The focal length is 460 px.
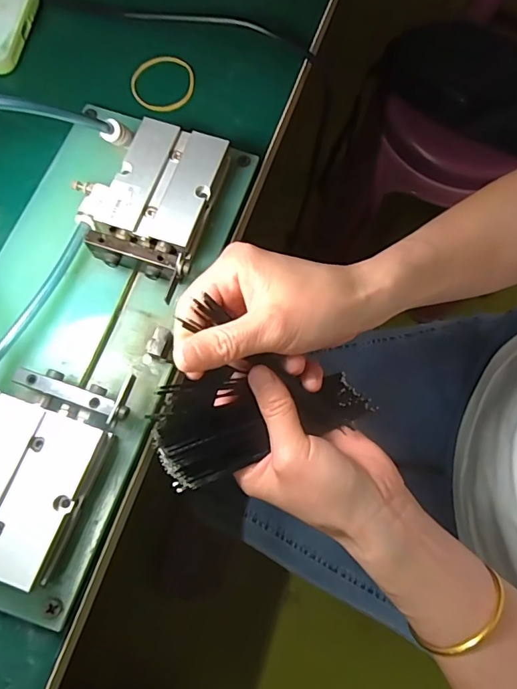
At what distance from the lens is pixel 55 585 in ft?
0.743

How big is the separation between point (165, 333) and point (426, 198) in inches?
23.51

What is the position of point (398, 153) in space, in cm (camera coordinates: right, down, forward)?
(21.3, -28.9, 68.5)

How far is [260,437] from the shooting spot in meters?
0.258

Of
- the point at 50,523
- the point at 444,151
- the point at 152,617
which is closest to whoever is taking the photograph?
the point at 50,523

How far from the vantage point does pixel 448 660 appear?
0.245 m

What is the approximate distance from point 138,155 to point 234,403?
0.154 m

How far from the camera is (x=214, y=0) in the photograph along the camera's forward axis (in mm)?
347

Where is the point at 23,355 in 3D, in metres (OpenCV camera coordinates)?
(-0.126, 0.006, 0.256)

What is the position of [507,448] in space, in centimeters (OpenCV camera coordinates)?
(19.2, 8.0, 34.8)

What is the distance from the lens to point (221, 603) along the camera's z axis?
94.1 cm

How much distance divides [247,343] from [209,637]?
0.885 m

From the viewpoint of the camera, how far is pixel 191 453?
0.247 meters

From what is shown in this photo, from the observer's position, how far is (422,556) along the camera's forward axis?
0.243 meters

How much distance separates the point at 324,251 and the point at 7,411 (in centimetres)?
84.0

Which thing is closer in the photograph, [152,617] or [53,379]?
[53,379]

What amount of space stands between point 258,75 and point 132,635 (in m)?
0.902

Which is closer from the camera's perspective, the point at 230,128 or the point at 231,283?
the point at 231,283

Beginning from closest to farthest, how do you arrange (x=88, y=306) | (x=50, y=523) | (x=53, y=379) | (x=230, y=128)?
(x=50, y=523) → (x=53, y=379) → (x=88, y=306) → (x=230, y=128)

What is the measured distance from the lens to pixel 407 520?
0.247 m

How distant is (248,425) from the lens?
0.839 feet

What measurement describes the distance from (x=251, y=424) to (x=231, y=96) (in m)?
0.222

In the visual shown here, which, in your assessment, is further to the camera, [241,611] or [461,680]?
[241,611]
